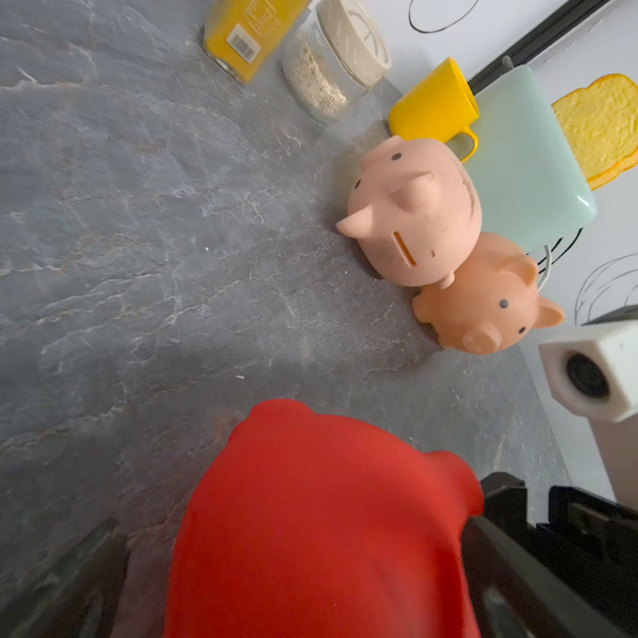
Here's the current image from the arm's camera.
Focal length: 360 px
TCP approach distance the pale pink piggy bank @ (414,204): 207 millimeters
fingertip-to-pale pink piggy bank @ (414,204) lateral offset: 89 millimeters to the right
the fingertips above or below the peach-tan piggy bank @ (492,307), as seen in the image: below
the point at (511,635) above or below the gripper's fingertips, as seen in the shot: below
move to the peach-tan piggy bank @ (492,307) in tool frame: 176 millimeters to the right, then 42 millimeters down, then 224 millimeters forward
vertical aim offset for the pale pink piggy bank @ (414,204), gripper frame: 42 millimeters up
